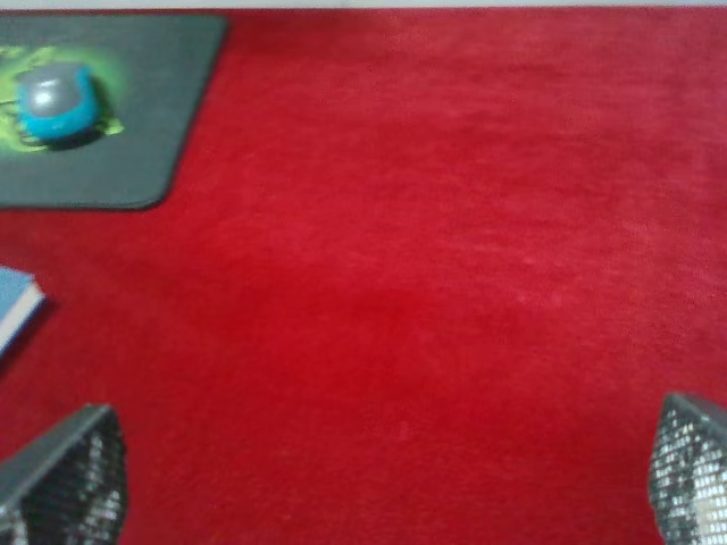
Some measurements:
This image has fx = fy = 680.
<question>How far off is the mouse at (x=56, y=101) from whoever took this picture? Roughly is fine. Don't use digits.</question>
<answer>fifty-three centimetres</answer>
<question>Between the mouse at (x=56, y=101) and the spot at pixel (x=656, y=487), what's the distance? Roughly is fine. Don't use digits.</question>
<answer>fifty-two centimetres</answer>
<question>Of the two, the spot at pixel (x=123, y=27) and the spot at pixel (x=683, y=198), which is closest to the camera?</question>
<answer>the spot at pixel (x=683, y=198)</answer>
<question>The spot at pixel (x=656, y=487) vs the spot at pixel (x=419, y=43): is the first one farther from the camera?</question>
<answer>no</answer>
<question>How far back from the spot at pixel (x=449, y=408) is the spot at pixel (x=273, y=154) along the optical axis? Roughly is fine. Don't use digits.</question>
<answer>fourteen centimetres</answer>
